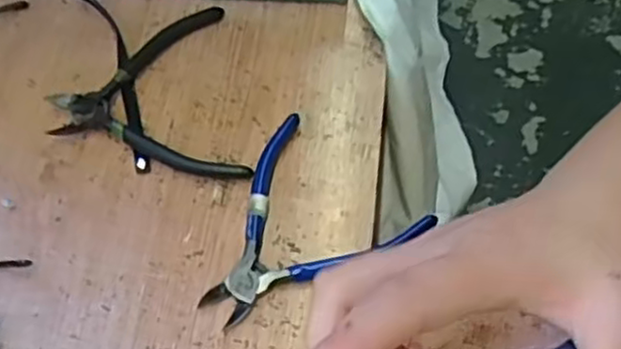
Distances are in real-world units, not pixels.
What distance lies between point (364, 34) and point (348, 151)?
0.085 metres

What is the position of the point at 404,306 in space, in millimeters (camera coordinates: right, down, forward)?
(25, 35, 192)

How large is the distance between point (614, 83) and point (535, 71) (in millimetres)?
141

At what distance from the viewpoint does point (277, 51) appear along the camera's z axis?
449 mm

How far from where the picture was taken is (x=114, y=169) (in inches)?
16.12

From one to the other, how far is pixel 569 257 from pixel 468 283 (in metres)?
0.038

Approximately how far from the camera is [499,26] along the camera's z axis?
4.691 ft

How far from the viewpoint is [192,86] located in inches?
17.19

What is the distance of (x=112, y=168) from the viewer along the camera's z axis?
0.410m

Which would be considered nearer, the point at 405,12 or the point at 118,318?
the point at 118,318

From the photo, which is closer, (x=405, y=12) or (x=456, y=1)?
(x=405, y=12)

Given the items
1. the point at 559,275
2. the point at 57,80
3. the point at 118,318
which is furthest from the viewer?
the point at 57,80

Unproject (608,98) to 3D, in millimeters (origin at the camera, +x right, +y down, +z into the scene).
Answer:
(537, -136, 1339)

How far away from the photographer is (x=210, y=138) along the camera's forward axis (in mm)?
419

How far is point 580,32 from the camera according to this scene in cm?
142.3

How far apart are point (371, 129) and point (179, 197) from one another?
0.380 ft

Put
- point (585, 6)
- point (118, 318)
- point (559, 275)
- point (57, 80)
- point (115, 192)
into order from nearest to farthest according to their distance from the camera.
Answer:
point (559, 275) → point (118, 318) → point (115, 192) → point (57, 80) → point (585, 6)

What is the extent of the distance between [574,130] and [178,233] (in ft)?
3.490

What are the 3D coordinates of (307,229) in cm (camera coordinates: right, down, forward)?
(-0.2, 3.0, 38.9)

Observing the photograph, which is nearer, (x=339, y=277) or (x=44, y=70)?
(x=339, y=277)

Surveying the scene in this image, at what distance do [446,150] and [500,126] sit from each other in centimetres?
58.6

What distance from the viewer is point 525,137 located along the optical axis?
4.242 feet

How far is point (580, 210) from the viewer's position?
0.240 m
